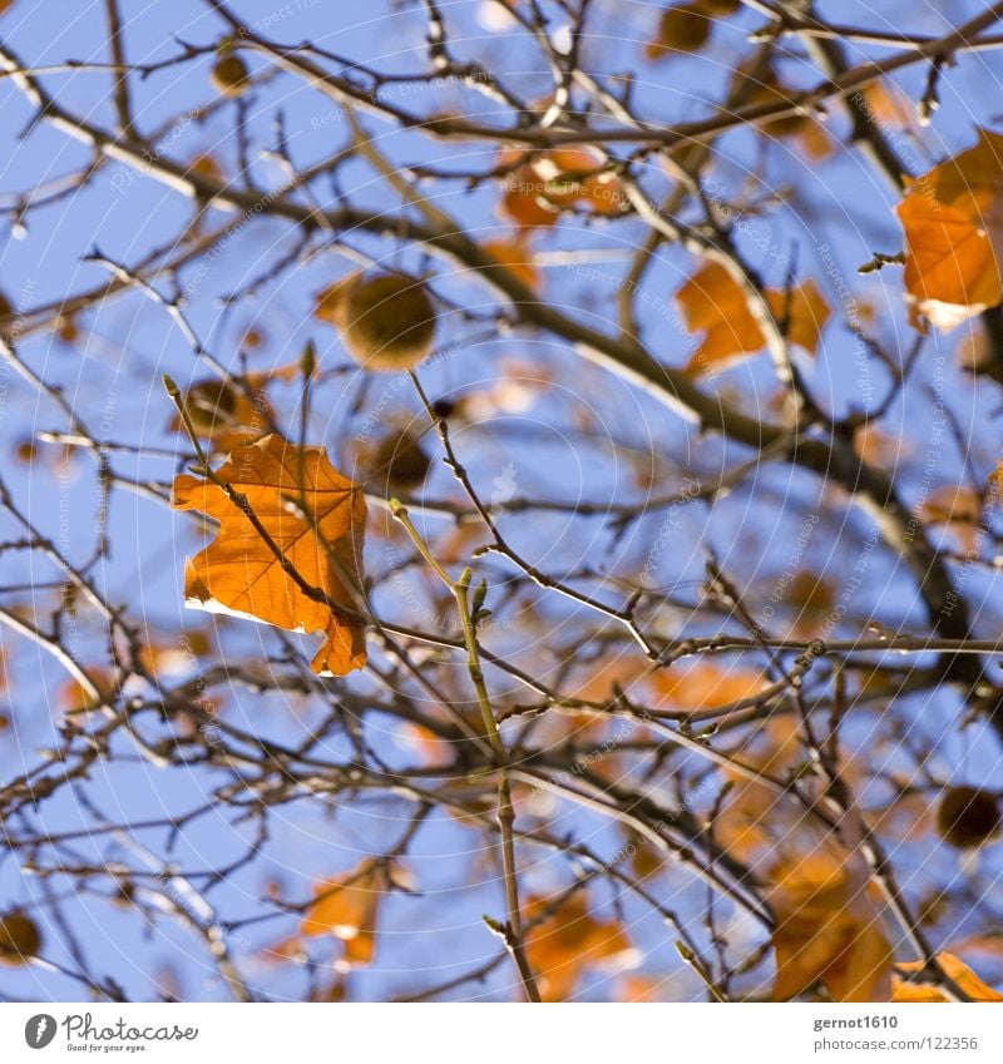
### closest to cam between the dried autumn leaf at x=296, y=537 and the spot at pixel x=808, y=326?
(1) the dried autumn leaf at x=296, y=537
(2) the spot at pixel x=808, y=326
(1) the dried autumn leaf at x=296, y=537

### Give the depth of the round seed pod at x=386, y=322 relative to the camera.
(1) 217 mm
(2) 440 mm
(3) 891 mm
(2) 440 mm

### Compute the depth of the spot at pixel x=469, y=777 in camera coordinates.
(1) 126 mm
(2) 487 mm
(3) 248 mm
(4) 957 mm
(2) 487 mm

### need distance the spot at pixel x=469, y=777 to the round seed pod at x=386, y=322
(1) 348 mm
(2) 531 mm
(3) 149 mm
(4) 228 mm
(3) 149 mm

### Is the spot at pixel x=873, y=792 farther from the camera than the spot at pixel x=203, y=570, or is it the other way around?
(1) the spot at pixel x=873, y=792
(2) the spot at pixel x=203, y=570
(1) the spot at pixel x=873, y=792

